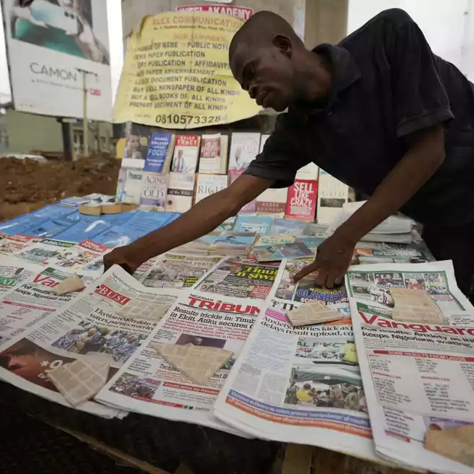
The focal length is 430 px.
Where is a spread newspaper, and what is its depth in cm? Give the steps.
Location: (300, 376)
Opposite edges: (284, 261), (312, 444)
Span in pixels = √((312 - 284)² + (444 - 261)²) = 185 px
Real span ≈ 31.4 cm
Distance from the camera = focal length × real span / span in pixels = 430 × 31.4 / 185 = 73.0 cm
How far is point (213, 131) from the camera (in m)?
1.943
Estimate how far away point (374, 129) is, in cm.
95.3
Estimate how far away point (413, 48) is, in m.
0.872
